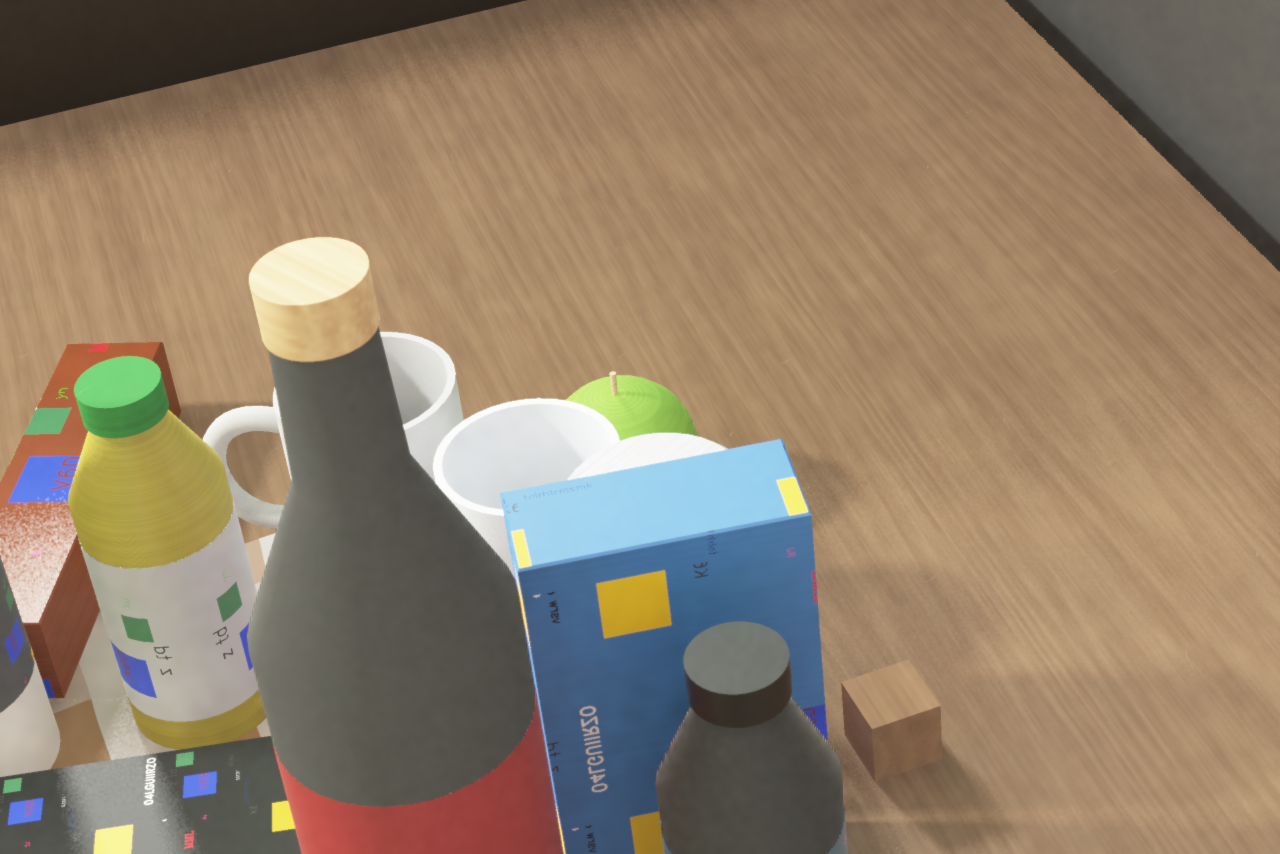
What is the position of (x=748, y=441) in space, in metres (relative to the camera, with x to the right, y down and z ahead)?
(0.046, 0.006, 1.027)

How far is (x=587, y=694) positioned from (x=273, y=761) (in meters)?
0.162

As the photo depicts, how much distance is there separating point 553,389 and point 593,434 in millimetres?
169

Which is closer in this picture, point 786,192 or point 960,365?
point 960,365

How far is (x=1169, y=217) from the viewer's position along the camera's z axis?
3.705 feet

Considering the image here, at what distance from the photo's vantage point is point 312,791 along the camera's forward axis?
2.218 feet

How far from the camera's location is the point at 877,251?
1.131 meters

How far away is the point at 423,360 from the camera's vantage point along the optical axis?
963 mm

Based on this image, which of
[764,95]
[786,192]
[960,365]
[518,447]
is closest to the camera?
[518,447]

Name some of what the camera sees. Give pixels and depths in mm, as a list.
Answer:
- cube [892, 720]: 851 mm

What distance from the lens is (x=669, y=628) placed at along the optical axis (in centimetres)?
73.6

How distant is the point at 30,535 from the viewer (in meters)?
0.959

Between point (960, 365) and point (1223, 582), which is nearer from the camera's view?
point (1223, 582)

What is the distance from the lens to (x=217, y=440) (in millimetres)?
955

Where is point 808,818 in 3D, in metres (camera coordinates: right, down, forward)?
(0.048, 0.112, 0.700)

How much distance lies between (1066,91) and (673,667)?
57.7 cm

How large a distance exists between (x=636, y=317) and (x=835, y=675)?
255mm

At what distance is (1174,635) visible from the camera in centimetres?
90.9
